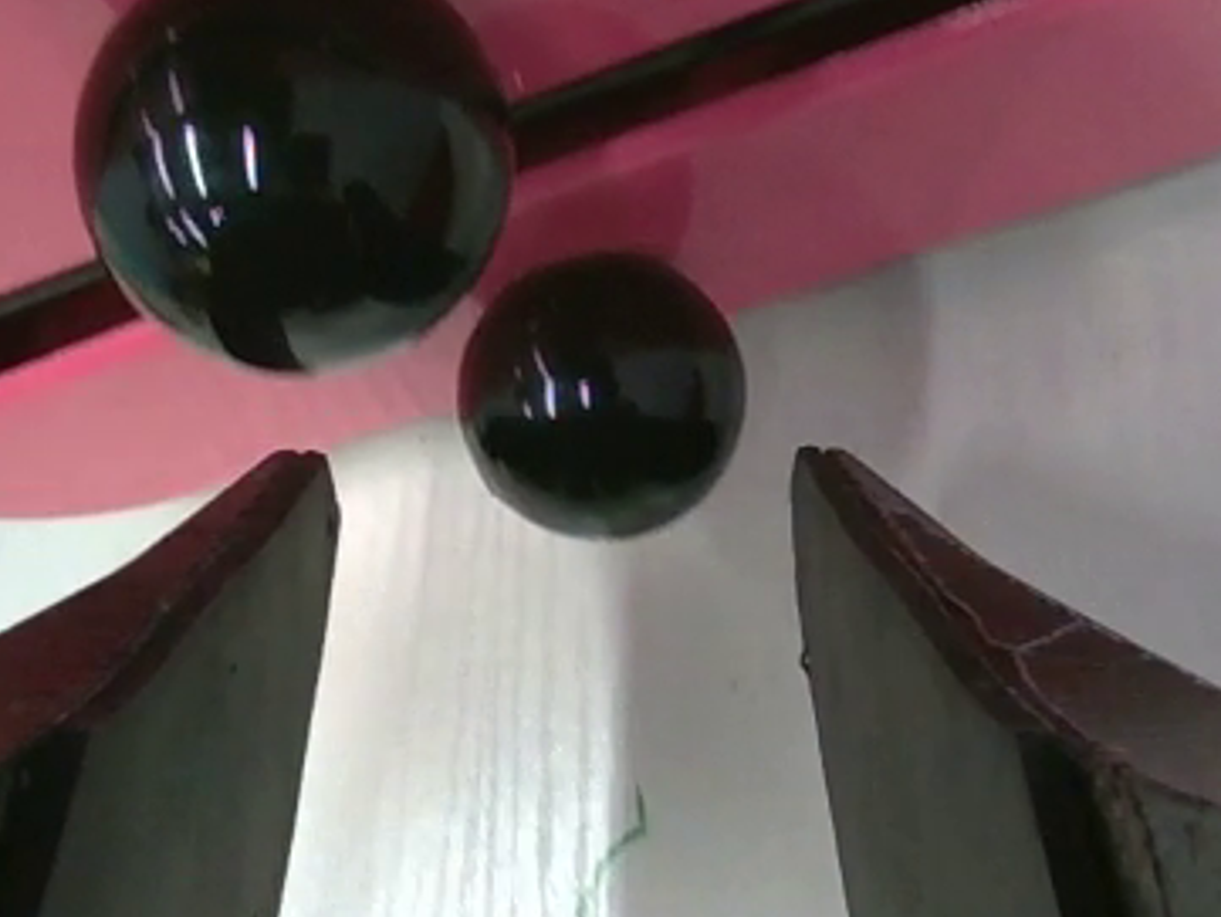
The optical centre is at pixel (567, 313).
How is the black knob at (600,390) positioned relative to the camera? Give its x, y, z in cm, where the axes are x forward, y left, z up.

14.0, -0.3, -0.7

